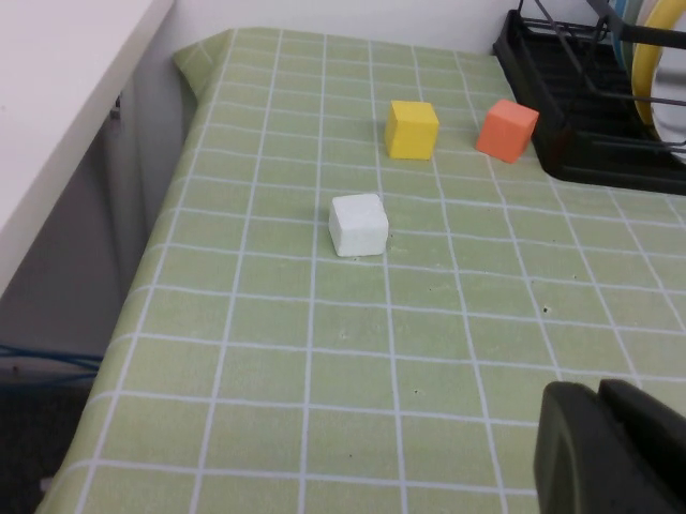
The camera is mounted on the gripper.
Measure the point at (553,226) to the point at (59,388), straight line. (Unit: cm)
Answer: approx. 111.3 centimeters
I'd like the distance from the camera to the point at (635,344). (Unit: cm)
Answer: approx. 42.0 centimeters
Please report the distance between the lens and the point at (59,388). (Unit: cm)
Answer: approx. 130.7 centimeters
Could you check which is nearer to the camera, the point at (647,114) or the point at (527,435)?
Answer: the point at (527,435)
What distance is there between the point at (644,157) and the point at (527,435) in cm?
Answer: approx. 32.3 centimeters
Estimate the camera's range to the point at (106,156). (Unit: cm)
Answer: approx. 86.8 centimeters
